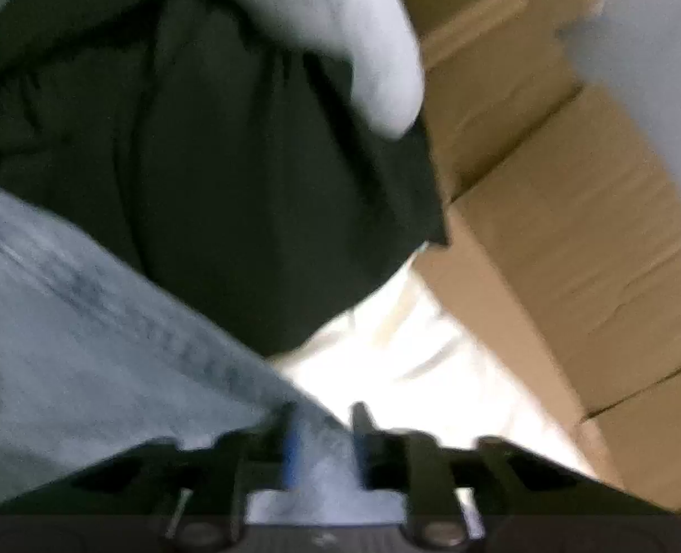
I need to know which is nearer the camera, the spot at pixel (x=628, y=472) or the spot at pixel (x=593, y=152).
the spot at pixel (x=593, y=152)
What depth does the camera see the spot at pixel (x=176, y=146) at? In cm, please. No need to be exact.
18 centimetres
distance from camera to the spot at pixel (x=588, y=324)? In cm, please. No need to be exact.
40 centimetres
which one closer to camera, the spot at pixel (x=189, y=274) or the spot at pixel (x=512, y=61)?
the spot at pixel (x=189, y=274)
